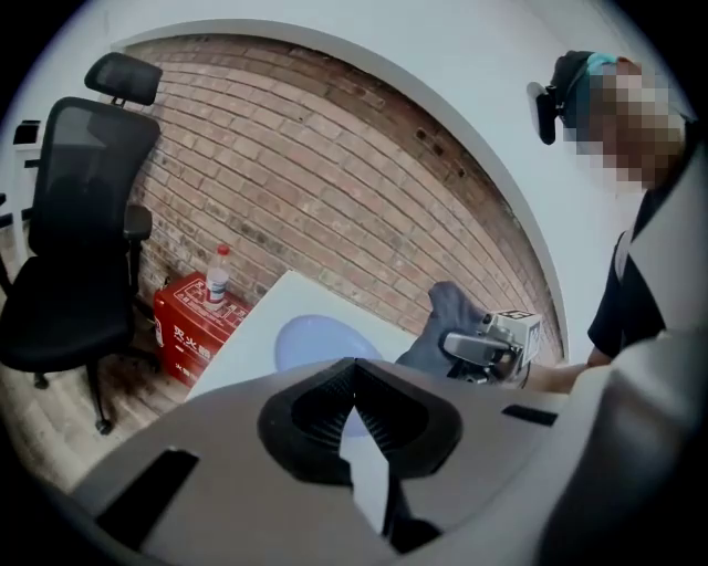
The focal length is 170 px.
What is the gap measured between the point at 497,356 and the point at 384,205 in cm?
48.2

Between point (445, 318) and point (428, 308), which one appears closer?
point (445, 318)

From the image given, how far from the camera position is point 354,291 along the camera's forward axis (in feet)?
1.943

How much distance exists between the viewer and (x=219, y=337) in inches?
15.24

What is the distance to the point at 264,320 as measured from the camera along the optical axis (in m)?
0.292

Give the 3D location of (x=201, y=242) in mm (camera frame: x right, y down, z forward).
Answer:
(-551, -135, 474)

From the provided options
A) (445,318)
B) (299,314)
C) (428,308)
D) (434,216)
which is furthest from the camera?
(428,308)

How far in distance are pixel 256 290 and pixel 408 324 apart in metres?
0.616

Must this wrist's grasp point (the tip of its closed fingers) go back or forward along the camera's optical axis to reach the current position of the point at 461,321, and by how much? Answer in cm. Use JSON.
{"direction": "forward", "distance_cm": 6.6}

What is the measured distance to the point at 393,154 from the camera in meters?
0.442

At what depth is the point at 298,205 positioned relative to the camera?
47.4 cm

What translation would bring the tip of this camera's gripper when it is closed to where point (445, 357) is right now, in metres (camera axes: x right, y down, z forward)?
(0.100, 0.039, 0.062)

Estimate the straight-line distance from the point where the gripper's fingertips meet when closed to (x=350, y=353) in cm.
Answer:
26.9

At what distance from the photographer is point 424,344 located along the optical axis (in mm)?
184

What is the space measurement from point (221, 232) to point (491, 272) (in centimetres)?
108.8

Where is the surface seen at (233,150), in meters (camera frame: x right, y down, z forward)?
(-0.385, -0.416, 0.386)

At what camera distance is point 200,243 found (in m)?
0.474

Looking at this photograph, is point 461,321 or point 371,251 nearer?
point 461,321

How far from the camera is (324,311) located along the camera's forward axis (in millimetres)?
458

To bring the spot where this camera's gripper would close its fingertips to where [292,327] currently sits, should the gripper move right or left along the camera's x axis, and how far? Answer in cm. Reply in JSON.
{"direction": "left", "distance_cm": 12.8}

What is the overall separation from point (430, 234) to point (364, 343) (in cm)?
42.5

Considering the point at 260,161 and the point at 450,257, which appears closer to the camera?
the point at 260,161

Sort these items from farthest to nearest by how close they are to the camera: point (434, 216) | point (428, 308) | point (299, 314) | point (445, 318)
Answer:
point (428, 308) > point (434, 216) > point (299, 314) > point (445, 318)

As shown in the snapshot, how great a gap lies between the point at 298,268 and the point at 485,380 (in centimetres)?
55.3

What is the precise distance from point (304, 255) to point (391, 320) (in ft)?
1.349

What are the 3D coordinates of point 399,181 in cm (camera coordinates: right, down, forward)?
(14.6, -31.1, 47.5)

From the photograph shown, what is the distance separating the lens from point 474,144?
359 mm
